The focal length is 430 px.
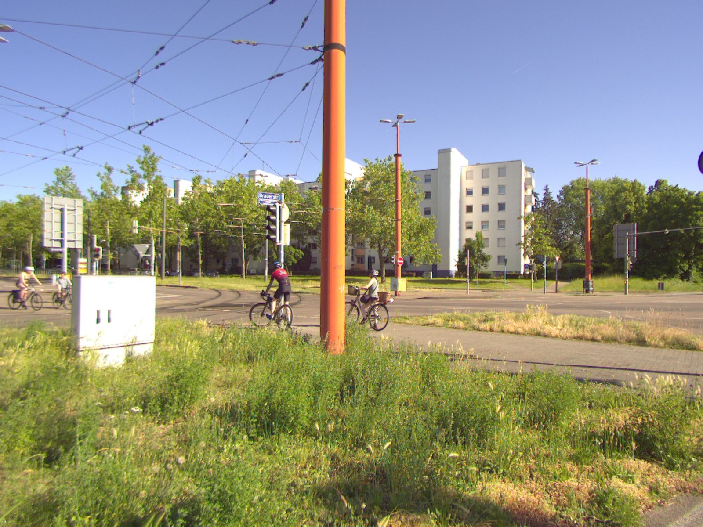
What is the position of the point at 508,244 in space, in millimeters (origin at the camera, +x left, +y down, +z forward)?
(-25377, -2908, 69750)

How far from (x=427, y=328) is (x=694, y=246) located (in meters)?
67.0

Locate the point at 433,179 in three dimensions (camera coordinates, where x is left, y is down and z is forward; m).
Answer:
(-14.36, -14.20, 75.97)

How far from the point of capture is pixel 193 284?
39.1 meters

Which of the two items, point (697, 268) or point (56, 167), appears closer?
point (56, 167)

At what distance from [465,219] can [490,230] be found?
4.57m

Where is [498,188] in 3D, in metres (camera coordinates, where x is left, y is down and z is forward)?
(-24.19, -11.84, 71.04)

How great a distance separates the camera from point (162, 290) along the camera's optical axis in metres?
32.4

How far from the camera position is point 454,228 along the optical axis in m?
71.6

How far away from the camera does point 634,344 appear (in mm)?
9124

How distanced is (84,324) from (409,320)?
8.93 m

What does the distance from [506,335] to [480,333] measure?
0.61m

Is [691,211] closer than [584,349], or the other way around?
[584,349]

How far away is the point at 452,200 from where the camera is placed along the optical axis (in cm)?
7067

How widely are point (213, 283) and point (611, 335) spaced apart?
3606 cm

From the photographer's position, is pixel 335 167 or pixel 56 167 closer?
pixel 335 167

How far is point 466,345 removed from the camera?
347 inches

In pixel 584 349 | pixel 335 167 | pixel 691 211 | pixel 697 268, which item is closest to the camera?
pixel 335 167

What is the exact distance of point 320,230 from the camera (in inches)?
303

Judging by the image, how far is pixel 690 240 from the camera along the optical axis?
5902 centimetres

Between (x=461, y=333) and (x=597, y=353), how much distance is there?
3.06 meters

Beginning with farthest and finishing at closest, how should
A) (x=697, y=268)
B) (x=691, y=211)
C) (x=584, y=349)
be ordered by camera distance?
(x=697, y=268), (x=691, y=211), (x=584, y=349)

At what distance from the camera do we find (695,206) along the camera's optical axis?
54.6 meters
